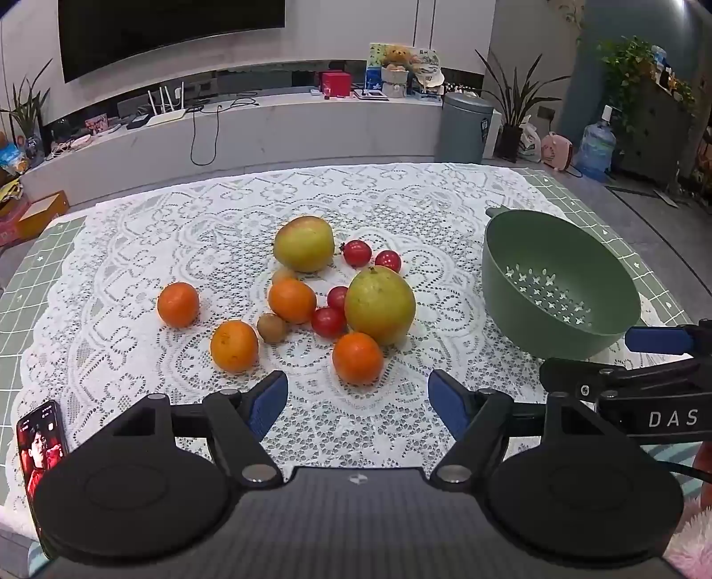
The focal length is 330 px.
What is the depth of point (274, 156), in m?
1.511
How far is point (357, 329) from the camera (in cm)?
28.8
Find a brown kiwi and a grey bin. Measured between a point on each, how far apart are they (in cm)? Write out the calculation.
Brown kiwi: at (271, 328), depth ~ 30.0 cm
Grey bin: at (464, 128), depth ~ 138.4 cm
Offset across the image ~ 102.5 cm
Depth offset = 138.4 - 30.0 = 108.4 cm
Straight-line distance = sqrt(offset across the image**2 + depth offset**2) = sqrt(102.5**2 + 108.4**2) = 149.2 cm
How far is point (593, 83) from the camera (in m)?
1.635
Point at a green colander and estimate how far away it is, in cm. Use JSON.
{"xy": [561, 285], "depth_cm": 38.3}
